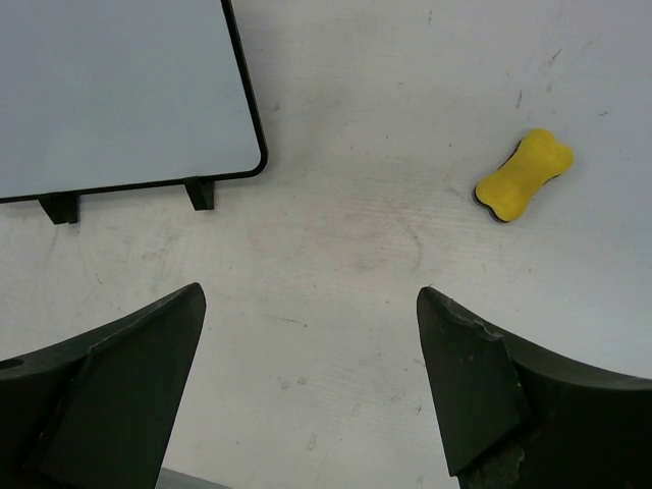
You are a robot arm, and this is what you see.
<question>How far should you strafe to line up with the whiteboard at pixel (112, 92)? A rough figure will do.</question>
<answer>16 cm left</answer>
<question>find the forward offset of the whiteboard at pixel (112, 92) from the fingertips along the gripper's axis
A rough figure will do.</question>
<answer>approx. 21 cm</answer>
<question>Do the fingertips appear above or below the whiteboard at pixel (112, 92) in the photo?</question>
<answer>below</answer>
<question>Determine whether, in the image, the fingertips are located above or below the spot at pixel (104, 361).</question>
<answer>above</answer>
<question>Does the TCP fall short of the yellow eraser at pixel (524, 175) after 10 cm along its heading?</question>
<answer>yes</answer>
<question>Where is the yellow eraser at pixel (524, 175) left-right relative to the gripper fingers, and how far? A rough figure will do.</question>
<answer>16 cm right</answer>
